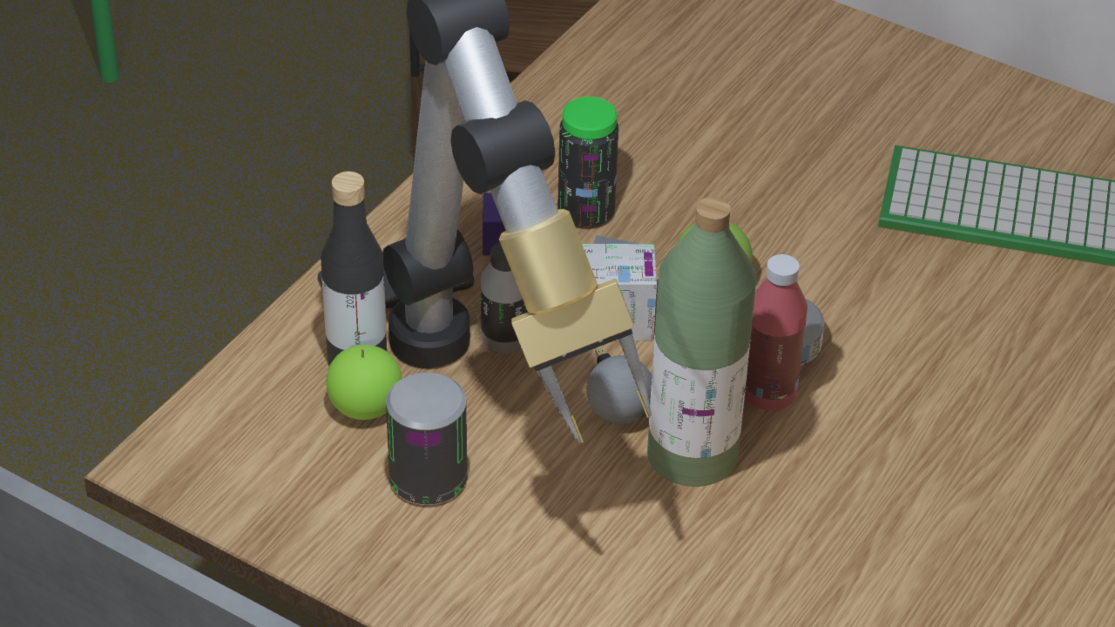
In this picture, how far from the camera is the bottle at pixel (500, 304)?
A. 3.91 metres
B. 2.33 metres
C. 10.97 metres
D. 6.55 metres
B

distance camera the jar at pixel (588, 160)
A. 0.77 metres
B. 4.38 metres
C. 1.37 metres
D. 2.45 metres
D

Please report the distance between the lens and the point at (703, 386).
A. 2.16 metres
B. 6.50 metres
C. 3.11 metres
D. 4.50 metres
A

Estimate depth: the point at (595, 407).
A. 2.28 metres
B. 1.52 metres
A

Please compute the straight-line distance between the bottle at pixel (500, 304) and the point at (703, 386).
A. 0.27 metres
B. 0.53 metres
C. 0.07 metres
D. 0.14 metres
A

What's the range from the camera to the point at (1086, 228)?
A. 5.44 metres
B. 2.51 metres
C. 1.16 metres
B

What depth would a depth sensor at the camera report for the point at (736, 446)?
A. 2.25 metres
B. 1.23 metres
A

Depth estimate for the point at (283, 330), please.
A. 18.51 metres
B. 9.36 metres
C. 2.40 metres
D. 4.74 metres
C

